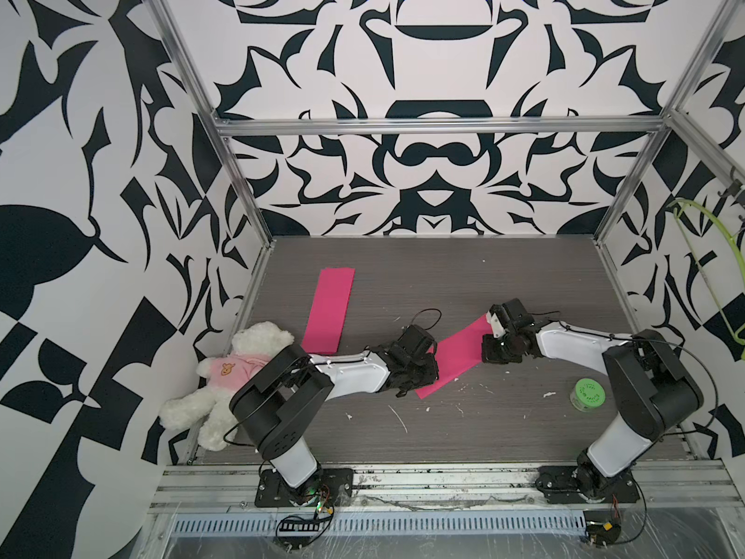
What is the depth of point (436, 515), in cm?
72.5
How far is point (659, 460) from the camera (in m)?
0.792
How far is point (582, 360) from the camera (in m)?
0.591
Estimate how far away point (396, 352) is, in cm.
73.2
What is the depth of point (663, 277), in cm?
97.0
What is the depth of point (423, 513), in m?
0.729
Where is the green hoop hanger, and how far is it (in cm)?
(674, 205), 90.9 cm
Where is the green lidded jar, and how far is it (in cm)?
(584, 397), 83.6 cm
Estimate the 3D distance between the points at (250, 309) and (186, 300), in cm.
21.6
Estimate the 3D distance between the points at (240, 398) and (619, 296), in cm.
108.6
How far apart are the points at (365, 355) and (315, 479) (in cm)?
25.8
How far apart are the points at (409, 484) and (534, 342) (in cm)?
41.6
